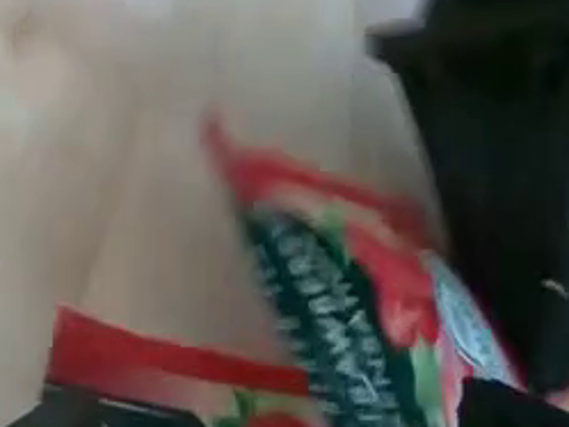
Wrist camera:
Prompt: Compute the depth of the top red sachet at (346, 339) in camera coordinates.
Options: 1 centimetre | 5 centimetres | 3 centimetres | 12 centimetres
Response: 12 centimetres

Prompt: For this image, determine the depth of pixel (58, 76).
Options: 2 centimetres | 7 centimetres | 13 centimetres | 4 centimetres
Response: 13 centimetres

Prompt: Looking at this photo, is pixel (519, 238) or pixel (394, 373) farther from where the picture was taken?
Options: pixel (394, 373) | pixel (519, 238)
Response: pixel (519, 238)

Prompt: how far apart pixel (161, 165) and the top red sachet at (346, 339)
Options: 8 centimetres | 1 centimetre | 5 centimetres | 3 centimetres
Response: 5 centimetres

